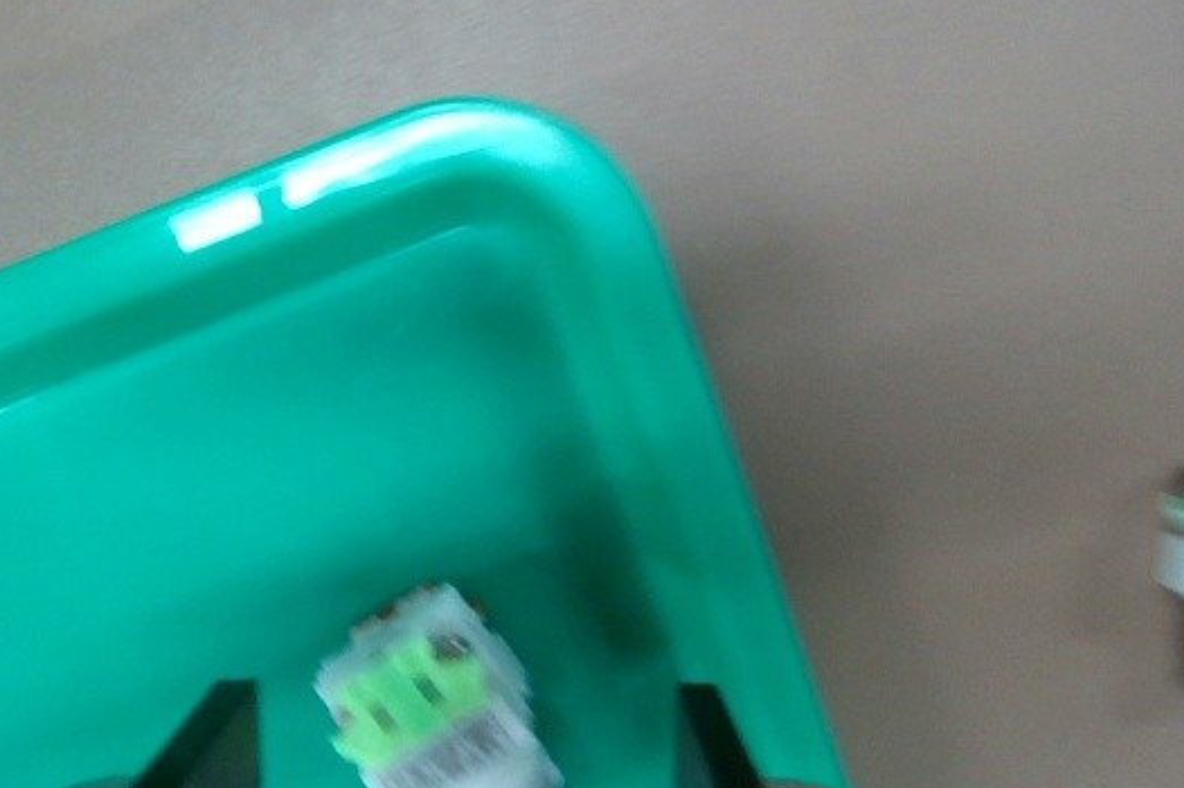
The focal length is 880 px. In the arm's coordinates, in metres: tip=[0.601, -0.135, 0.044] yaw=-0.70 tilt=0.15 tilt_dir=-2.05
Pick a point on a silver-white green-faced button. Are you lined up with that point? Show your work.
Silver-white green-faced button: pixel (435, 726)
Spot straight below the gripper: (470, 651)
Error right in the image ≈ -0.008 m
Error up in the image ≈ -0.014 m
Image right, in the arm's axes = (cos(yaw), sin(yaw)) = (cos(-0.70), sin(-0.70)) = (0.765, -0.644)
Image up, in the arm's axes = (-sin(yaw), cos(yaw)) = (0.644, 0.765)
Move = error right × image right + error up × image up = -0.008 × (0.765, -0.644) + (-0.014) × (0.644, 0.765) = (-0.015, -0.006) m
New position = tip + move = (0.601, -0.135) + (-0.015, -0.006) = (0.586, -0.141) m
Length of the move = √((-0.015)² + (-0.006)²) = 0.016 m
Lined up (within 0.02 m)? 0.016 < 0.02, so yes
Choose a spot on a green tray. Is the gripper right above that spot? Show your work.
Green tray: pixel (133, 467)
Spot straight below the gripper: (470, 651)
Error right in the image ≈ -0.075 m
Error up in the image ≈ 0.038 m
Image right, in the arm's axes = (cos(yaw), sin(yaw)) = (cos(-0.70), sin(-0.70)) = (0.765, -0.644)
Image up, in the arm's axes = (-sin(yaw), cos(yaw)) = (0.644, 0.765)
Move = error right × image right + error up × image up = -0.075 × (0.765, -0.644) + 0.038 × (0.644, 0.765) = (-0.033, 0.077) m
New position = tip + move = (0.601, -0.135) + (-0.033, 0.077) = (0.568, -0.058) m
Length of the move = √((-0.033)² + 0.077²) = 0.084 m
Lined up (within 0.02 m)? 0.084 ≥ 0.02, so no
